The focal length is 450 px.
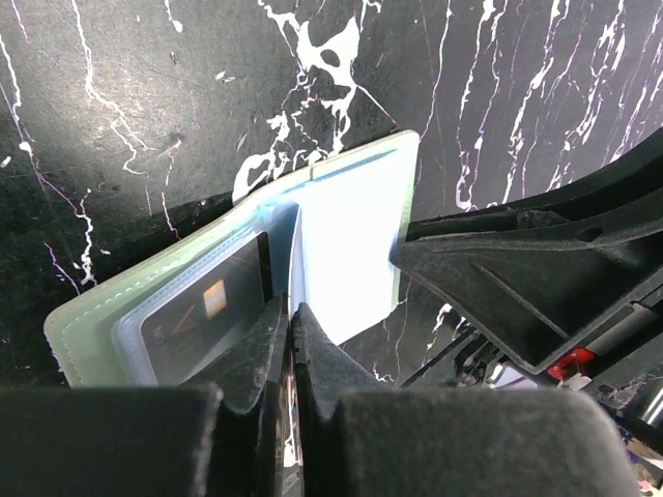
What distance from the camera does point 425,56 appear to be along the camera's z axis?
0.606 feet

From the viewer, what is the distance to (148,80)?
0.112m

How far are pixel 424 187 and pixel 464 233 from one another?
1.21 inches

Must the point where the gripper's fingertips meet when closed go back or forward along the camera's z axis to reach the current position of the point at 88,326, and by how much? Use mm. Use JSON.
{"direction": "back", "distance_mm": 24}

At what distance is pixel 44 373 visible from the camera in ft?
0.413

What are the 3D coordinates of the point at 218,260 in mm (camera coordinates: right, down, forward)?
(-38, 4, 147)

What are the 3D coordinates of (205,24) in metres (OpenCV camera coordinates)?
(-0.033, -0.059, 0.116)

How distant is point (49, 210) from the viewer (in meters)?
0.108

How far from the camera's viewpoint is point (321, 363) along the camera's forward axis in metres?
0.090

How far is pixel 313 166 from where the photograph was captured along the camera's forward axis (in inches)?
6.57

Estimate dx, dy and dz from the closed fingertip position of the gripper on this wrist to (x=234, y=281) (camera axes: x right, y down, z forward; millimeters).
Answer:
(-20, -8, 8)

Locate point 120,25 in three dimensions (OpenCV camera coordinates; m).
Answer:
(-0.050, -0.053, 0.101)

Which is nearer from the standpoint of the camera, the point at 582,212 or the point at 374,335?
the point at 582,212

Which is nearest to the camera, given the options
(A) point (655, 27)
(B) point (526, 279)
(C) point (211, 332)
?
(C) point (211, 332)

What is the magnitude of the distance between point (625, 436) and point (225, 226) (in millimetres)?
385

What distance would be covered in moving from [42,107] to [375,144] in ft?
0.398

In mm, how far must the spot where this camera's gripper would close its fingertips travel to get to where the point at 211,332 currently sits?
32

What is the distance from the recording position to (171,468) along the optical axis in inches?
1.29

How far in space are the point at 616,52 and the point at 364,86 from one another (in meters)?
0.260

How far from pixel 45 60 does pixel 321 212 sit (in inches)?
4.12

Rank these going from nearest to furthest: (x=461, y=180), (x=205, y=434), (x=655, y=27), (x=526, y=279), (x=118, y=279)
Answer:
(x=205, y=434) → (x=118, y=279) → (x=526, y=279) → (x=461, y=180) → (x=655, y=27)

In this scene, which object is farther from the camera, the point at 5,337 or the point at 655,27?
the point at 655,27

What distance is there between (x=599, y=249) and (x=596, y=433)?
159 mm

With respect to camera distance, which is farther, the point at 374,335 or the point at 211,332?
the point at 374,335

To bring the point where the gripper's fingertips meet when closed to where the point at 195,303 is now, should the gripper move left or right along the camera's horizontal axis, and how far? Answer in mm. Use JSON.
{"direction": "left", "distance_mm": 31}

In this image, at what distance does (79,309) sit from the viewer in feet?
0.400

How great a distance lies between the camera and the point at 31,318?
4.58 inches
